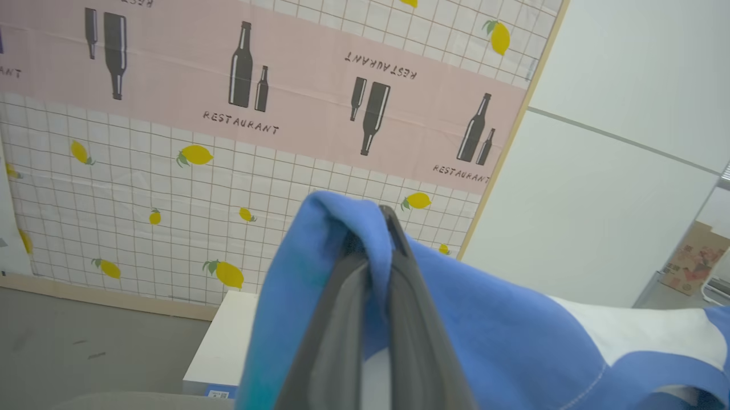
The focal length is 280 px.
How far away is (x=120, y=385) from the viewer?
0.64 m

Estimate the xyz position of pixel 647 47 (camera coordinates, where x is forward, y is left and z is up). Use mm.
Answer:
(876, -948, 488)

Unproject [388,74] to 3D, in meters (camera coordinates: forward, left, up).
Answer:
(0.657, -0.057, 0.283)

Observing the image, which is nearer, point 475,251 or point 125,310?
point 125,310

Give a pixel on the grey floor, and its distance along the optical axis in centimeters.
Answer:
[85,342], 71.8 centimeters

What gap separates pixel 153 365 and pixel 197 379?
235mm

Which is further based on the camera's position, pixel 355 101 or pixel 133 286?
pixel 133 286

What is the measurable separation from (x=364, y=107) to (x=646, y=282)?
5.438 feet

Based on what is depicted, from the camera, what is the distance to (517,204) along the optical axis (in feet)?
3.42

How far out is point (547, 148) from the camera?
972 mm

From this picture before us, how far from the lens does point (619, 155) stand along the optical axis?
1.01 metres

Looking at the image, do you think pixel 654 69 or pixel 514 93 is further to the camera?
pixel 654 69

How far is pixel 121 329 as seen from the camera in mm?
777

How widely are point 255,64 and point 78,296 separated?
891 mm

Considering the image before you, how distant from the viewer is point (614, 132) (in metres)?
0.98

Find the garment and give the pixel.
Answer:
[513, 329]

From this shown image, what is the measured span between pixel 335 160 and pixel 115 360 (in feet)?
2.62

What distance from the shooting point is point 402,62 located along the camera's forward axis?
65.2cm

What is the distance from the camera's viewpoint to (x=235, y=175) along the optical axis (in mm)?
703
